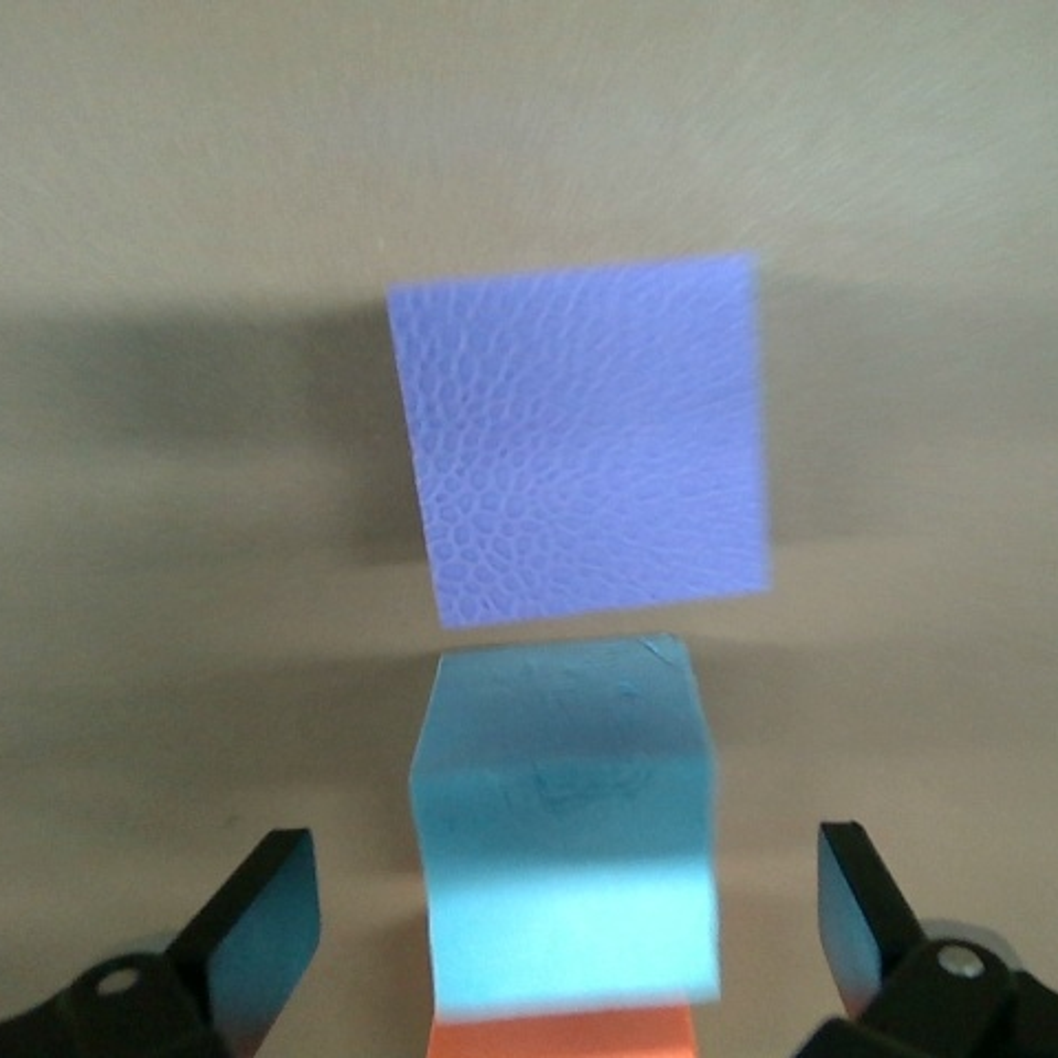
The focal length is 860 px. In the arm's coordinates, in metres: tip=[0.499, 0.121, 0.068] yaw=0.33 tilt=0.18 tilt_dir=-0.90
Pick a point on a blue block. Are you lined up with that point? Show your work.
Blue block: at (567, 840)
Where the gripper would land: (568, 842)
Gap right in the picture: about -0.001 m
Gap up in the picture: about 0.007 m
Picture right, in the arm's axes = (cos(yaw), sin(yaw)) = (cos(0.33), sin(0.33)) = (0.946, 0.324)
Picture up, in the arm's axes = (-sin(yaw), cos(yaw)) = (-0.324, 0.946)
Move = gap right * picture right + gap up * picture up = -0.001 * (0.946, 0.324) + 0.007 * (-0.324, 0.946) = (-0.003, 0.006) m
Target = tip + move = (0.499, 0.121) + (-0.003, 0.006) = (0.496, 0.127) m
Distance to move = sqrt((-0.003)^2 + 0.006^2) = 0.007 m
Lined up (within 0.02 m)? 0.007 < 0.02, so yes
